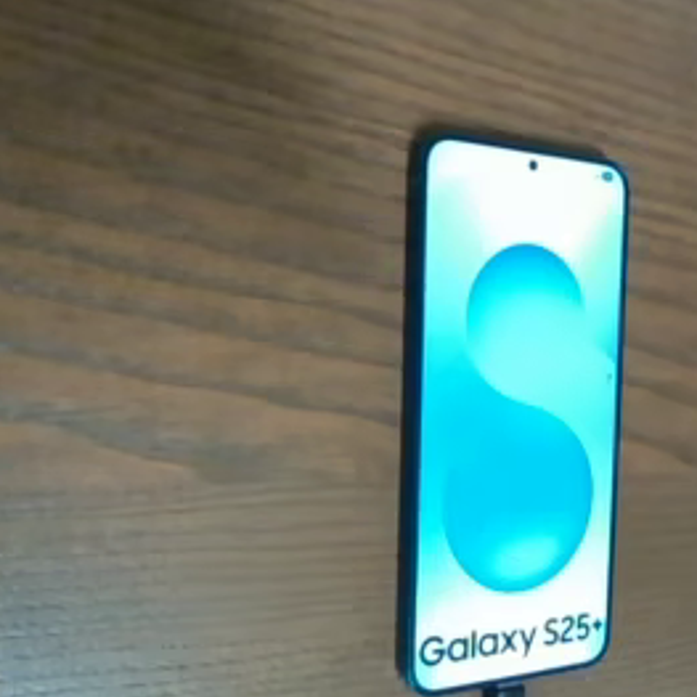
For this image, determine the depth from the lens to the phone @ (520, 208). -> About 24.7 centimeters.
